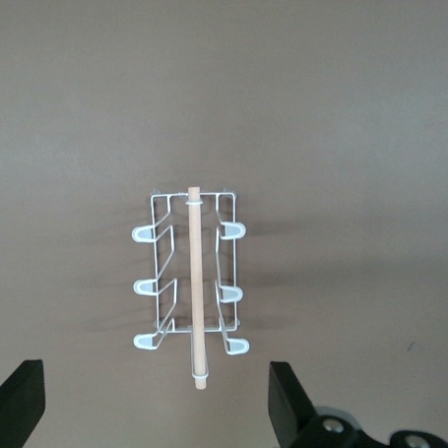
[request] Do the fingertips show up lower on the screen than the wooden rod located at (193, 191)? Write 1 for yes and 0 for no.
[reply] 1
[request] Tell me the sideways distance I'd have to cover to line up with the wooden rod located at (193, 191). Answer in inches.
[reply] 1.0 right
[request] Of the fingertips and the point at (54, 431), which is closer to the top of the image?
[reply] the fingertips
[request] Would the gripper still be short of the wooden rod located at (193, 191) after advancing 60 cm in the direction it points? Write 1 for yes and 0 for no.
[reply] 0
